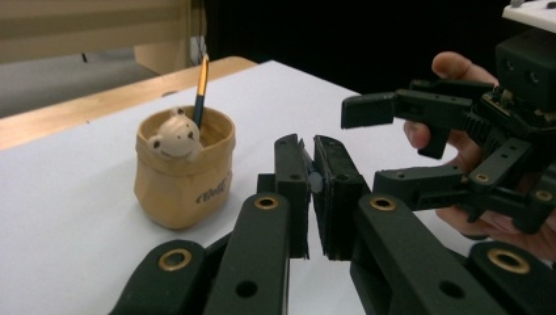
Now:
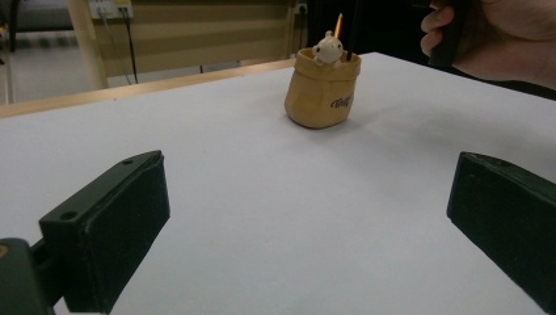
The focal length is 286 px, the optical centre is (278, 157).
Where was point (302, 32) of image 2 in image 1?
[201, 13]
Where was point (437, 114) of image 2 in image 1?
hidden
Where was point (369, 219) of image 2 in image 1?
out of view
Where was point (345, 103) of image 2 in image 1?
[219, 189]
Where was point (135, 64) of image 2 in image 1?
out of view
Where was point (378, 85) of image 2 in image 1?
[272, 121]
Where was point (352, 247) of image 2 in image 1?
out of view
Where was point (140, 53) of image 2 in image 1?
out of view
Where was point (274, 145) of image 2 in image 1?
[111, 281]
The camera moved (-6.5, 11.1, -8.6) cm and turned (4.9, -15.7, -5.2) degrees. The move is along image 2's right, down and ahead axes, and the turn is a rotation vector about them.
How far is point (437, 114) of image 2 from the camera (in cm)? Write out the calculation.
In image 1: hidden, so can't triangulate
Depth by eye ≈ 40.7 cm
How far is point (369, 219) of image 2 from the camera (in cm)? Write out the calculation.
In image 1: out of view, so can't triangulate
Depth by eye ≈ 22.1 cm
